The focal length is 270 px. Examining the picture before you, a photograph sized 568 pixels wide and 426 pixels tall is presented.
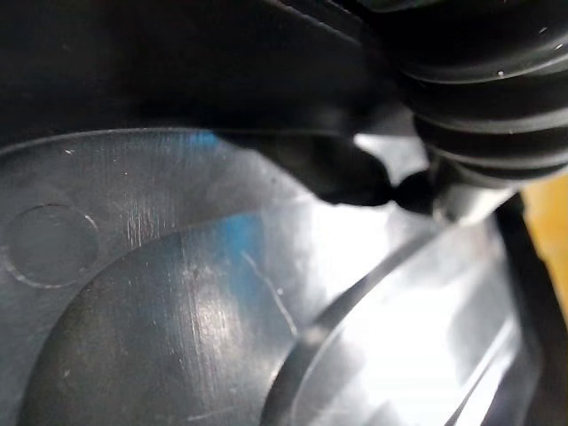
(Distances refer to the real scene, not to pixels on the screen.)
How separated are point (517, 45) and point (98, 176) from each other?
0.095 meters

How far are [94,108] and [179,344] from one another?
68mm

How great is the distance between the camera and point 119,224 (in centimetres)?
7.4

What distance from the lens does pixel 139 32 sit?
0.185 feet

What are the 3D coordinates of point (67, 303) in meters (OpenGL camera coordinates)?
(-0.059, -0.021, -0.071)

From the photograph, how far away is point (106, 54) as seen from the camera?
0.203 feet

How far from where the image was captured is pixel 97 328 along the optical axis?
0.073 m

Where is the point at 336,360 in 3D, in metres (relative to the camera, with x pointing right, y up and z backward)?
(0.016, -0.051, -0.099)

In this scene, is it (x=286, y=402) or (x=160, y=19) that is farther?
(x=286, y=402)

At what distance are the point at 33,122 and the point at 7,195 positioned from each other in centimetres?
2.0

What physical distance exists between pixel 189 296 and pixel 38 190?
0.048 m

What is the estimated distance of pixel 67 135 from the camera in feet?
0.238

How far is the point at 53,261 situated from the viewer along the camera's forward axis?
0.229ft

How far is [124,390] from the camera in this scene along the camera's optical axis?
73 mm

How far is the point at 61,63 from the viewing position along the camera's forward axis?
2.34 inches

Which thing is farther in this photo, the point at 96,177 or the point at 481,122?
the point at 96,177

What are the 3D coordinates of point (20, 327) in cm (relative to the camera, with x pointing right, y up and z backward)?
(-6.6, -2.6, -6.4)

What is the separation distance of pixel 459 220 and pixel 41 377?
123 mm

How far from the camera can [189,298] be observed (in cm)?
7.7
